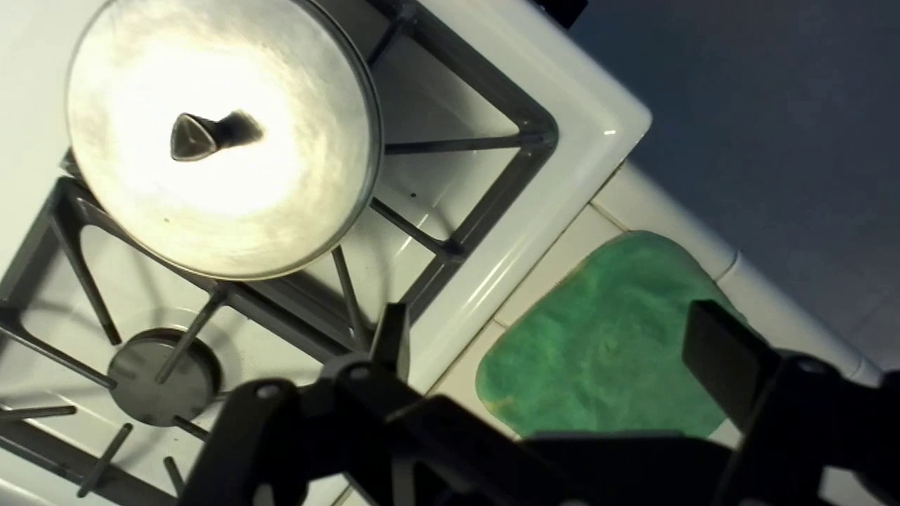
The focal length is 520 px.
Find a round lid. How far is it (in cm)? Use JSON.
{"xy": [223, 114], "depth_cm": 26.1}
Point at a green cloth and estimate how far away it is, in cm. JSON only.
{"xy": [582, 371], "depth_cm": 41.2}
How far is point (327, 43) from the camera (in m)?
0.257
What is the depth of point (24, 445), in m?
0.409
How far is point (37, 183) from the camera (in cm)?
36.5
